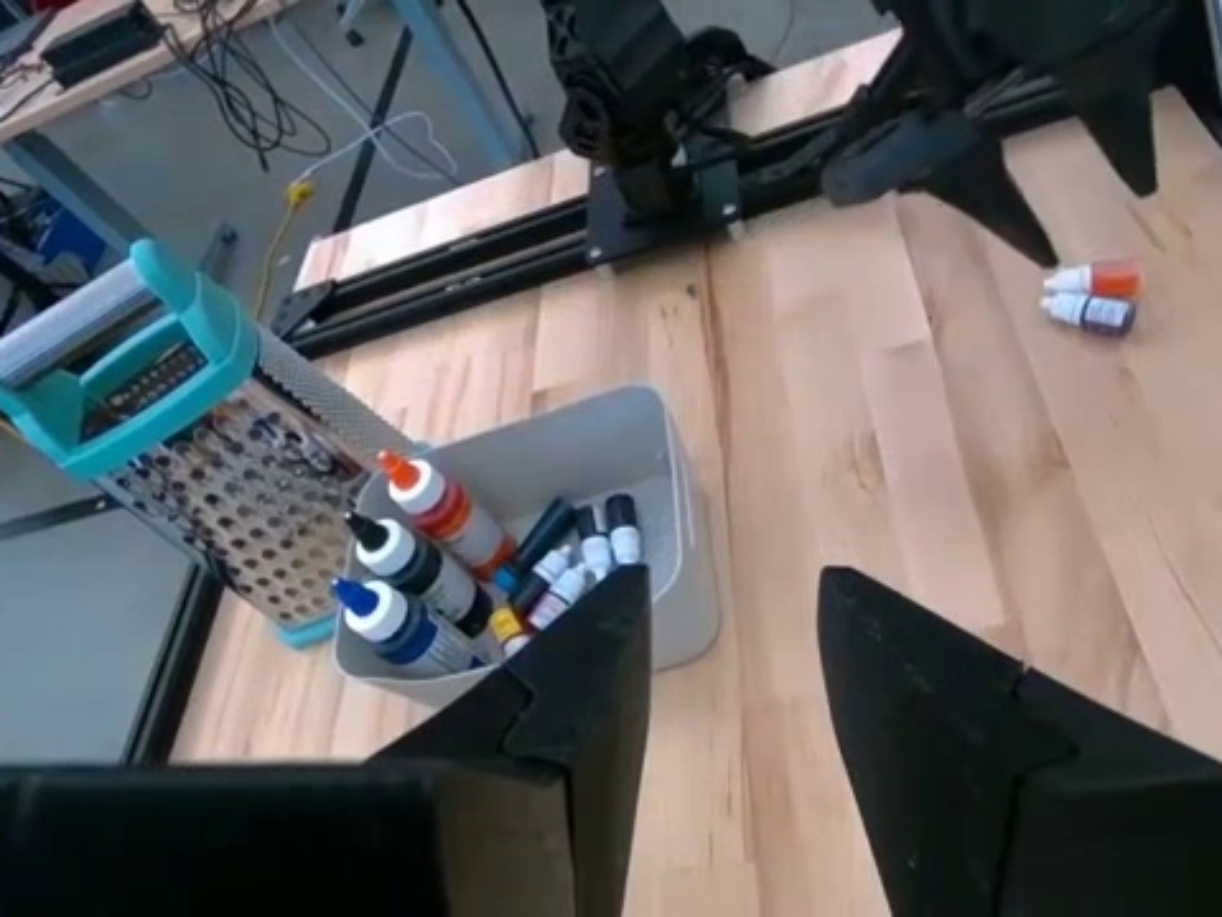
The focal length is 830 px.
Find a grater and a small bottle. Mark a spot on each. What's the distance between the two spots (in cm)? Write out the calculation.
Grater: at (212, 431), depth ≈ 43.3 cm
Small bottle: at (416, 640), depth ≈ 42.4 cm
Offset across the image ≈ 15.5 cm
Depth offset = 43.3 - 42.4 = 0.9 cm
Total distance = √(offset across the image² + depth offset²) = √(15.5² + 0.9²) = 15.5 cm
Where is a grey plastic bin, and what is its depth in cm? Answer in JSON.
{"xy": [591, 449], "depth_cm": 48.7}
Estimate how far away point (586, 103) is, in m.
0.55
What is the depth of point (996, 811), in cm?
6.1
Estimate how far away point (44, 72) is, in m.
1.95
